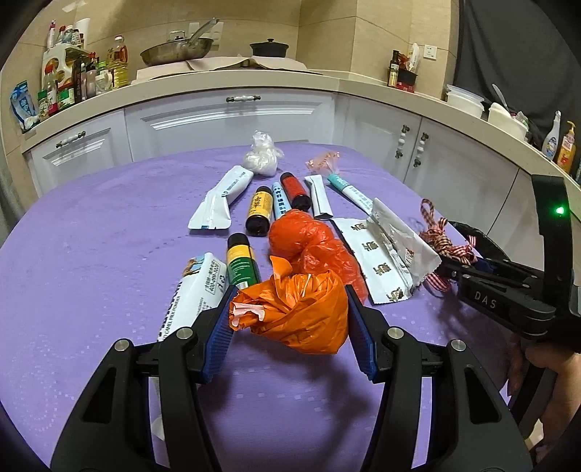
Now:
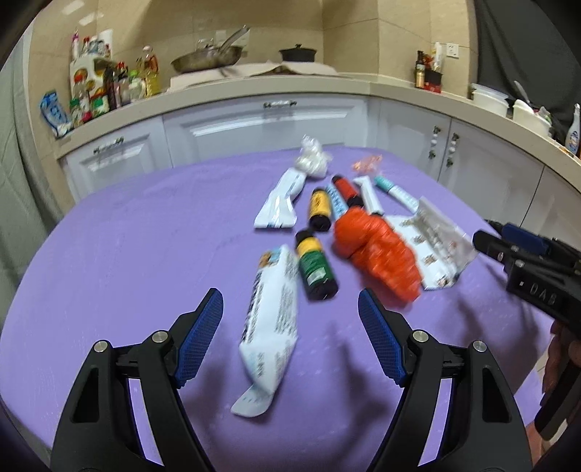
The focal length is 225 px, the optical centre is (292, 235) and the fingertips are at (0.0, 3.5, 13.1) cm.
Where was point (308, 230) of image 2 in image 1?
[244, 233]
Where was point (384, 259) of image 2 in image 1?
[321, 269]
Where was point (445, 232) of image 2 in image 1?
[401, 238]
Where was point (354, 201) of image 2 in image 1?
[299, 202]
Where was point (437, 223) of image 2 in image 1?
[392, 229]
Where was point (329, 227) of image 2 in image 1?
[267, 230]
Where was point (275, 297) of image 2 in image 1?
[190, 313]
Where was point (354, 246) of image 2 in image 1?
[290, 253]
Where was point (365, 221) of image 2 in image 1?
[301, 226]
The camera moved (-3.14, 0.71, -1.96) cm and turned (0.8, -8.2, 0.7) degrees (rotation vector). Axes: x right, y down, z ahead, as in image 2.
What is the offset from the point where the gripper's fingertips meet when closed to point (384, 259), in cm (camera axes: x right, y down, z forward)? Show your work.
In image 1: (321, 269)
Lens distortion: too large to triangulate
Estimated depth ≈ 16.0 cm
Right of the camera ≈ 7.1 cm
Down from the camera ≈ 1.8 cm
From the fingertips = (right, down, depth) - fingertips = (7.1, 1.8, 16.0) - (0.0, 3.5, 13.1) = (7.1, -1.7, 2.9) cm
Would the fingertips close on that exact spot? no
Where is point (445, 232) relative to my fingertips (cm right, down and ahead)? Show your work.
In image 1: (401, 238)
Lens distortion: too large to triangulate
Estimated depth ≈ 18.8 cm
Right of the camera ≈ 15.5 cm
Down from the camera ≈ -0.3 cm
From the fingertips = (right, down, depth) - fingertips = (15.5, -0.3, 18.8) - (0.0, 3.5, 13.1) = (15.5, -3.8, 5.7) cm
Would the fingertips close on that exact spot? no
